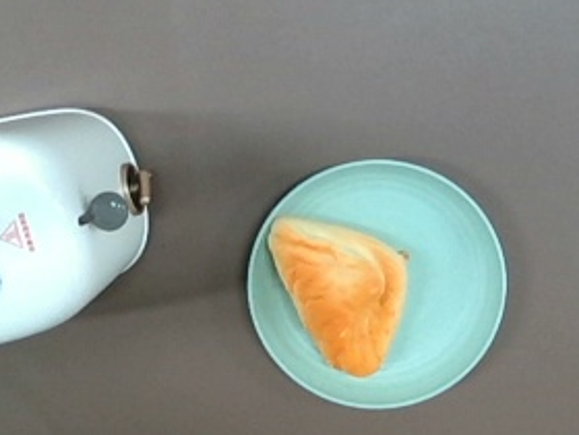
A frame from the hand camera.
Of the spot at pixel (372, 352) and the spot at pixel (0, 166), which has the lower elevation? the spot at pixel (372, 352)
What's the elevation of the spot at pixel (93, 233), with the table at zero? 14.1 centimeters
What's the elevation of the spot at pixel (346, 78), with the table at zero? 0.0 centimeters
